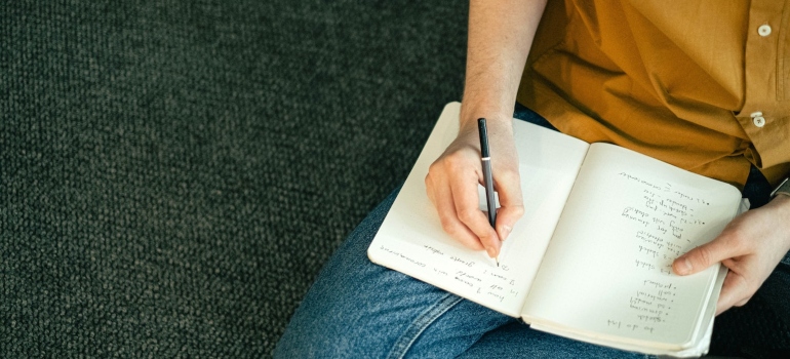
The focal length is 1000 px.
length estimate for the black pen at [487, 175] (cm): 13
